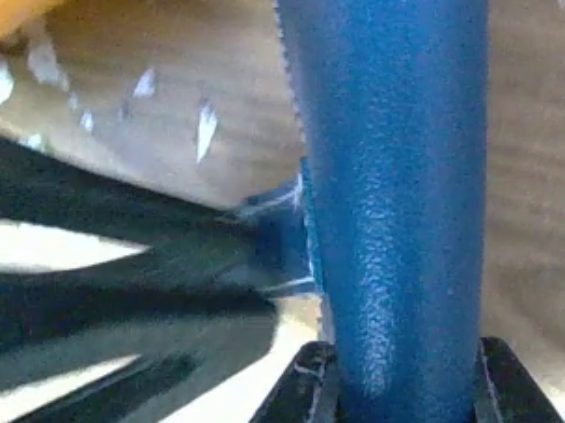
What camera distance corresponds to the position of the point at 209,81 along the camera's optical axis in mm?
182

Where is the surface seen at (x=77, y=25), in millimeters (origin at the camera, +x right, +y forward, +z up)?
(-57, 212, 53)

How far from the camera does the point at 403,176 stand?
0.231 ft

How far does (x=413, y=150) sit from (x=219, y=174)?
11.5 cm

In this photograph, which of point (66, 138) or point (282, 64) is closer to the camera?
point (282, 64)

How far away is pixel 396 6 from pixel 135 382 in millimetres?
96

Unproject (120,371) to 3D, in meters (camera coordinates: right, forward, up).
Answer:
(-0.029, 0.143, -0.029)

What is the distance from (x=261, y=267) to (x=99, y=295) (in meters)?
0.039

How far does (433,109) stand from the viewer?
69 mm

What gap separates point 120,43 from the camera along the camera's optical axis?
0.201 m

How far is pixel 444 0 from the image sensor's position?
0.067 m

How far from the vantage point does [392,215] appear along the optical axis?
7.2cm

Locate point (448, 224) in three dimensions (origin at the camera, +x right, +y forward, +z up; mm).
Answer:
(17, 72, -1)

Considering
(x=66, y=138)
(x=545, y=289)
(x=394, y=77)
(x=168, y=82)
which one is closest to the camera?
(x=394, y=77)

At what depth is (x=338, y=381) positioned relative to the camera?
8.2 cm

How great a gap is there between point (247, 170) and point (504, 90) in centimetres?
6.7

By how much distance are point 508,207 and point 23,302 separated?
0.084 m

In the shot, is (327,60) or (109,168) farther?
(109,168)

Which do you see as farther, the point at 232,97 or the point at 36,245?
the point at 36,245

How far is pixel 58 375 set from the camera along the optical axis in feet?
0.380

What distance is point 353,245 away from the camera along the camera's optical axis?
0.245ft

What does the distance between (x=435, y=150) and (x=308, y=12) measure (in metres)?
0.019

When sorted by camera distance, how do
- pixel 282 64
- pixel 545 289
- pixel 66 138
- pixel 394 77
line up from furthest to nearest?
1. pixel 66 138
2. pixel 282 64
3. pixel 545 289
4. pixel 394 77
